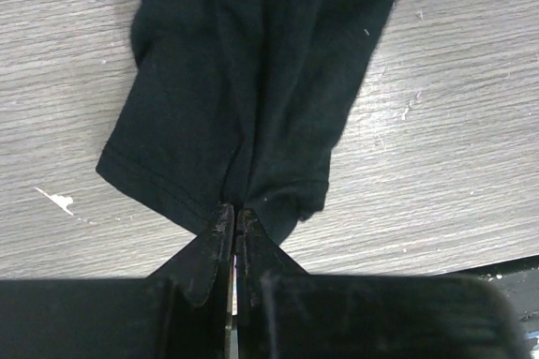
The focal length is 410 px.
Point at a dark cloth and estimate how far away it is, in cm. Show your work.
Pixel: (263, 12)
Endpoints: (134, 54), (356, 94)
Size in pixels = √((356 - 134)² + (94 - 54)²) = 226 px
Actual size ≈ 11.2 cm
Depth = focal length × actual size / size in pixels = 410 × 11.2 / 226 = 20.3 cm
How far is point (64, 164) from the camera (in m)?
0.209
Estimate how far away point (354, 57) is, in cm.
19.7
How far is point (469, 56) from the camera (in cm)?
21.1
